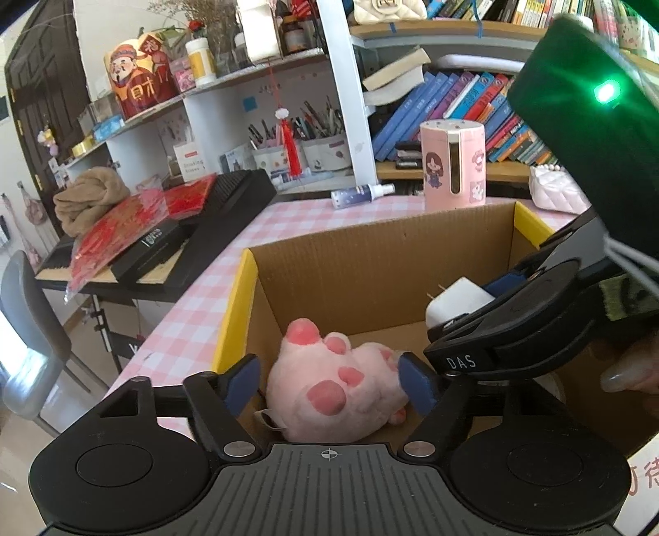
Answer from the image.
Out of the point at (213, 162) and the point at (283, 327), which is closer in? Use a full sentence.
In the depth comparison of the point at (213, 162) and the point at (283, 327), the closer one is the point at (283, 327).

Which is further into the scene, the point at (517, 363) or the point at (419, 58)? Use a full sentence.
Of the point at (517, 363) and the point at (419, 58), the more distant from the viewpoint is the point at (419, 58).

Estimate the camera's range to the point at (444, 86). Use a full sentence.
The z-distance from the camera to the point at (444, 86) is 48.0 cm.

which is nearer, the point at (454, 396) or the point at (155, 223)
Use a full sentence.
Between the point at (454, 396) and the point at (155, 223), the lens is nearest to the point at (454, 396).

